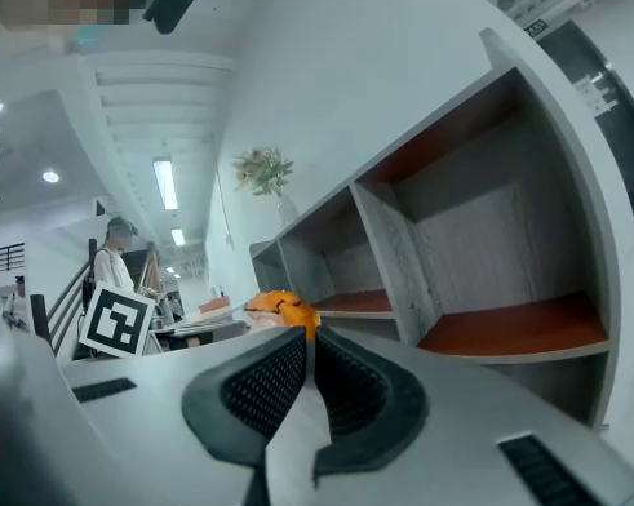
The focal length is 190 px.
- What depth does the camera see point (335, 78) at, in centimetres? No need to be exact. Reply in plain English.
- The distance between the lens and point (335, 78) is 43 cm.
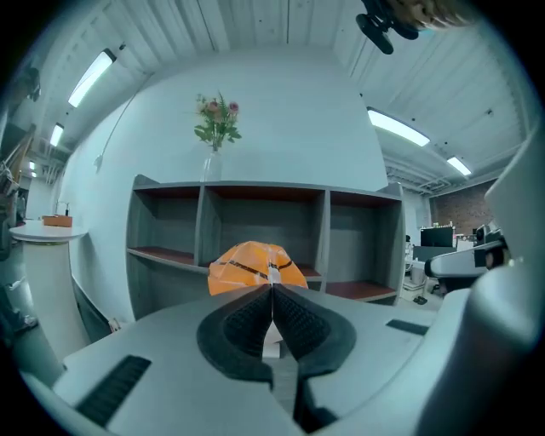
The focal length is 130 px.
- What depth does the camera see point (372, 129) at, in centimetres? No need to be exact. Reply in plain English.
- The distance between the lens and point (372, 129) is 49 cm.
